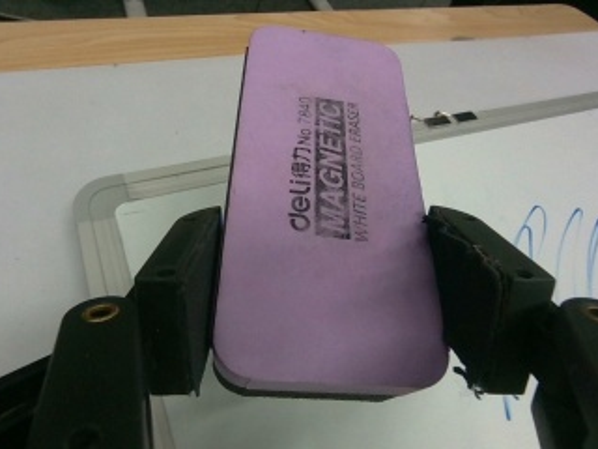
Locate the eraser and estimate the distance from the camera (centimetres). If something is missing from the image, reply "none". 324,204, 10 cm
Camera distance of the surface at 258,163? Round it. approximately 10 cm
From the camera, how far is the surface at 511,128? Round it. approximately 30 cm
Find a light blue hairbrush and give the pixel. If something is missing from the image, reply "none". none
